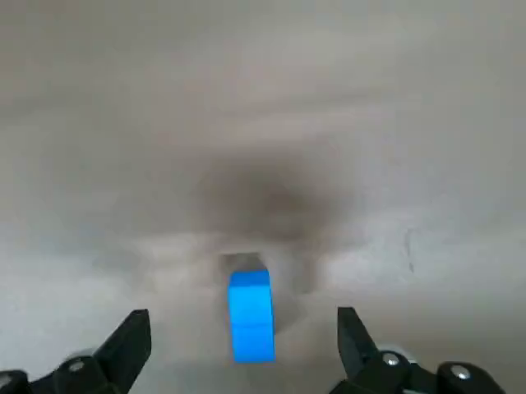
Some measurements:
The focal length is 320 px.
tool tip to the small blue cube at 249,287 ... 0.8 in.
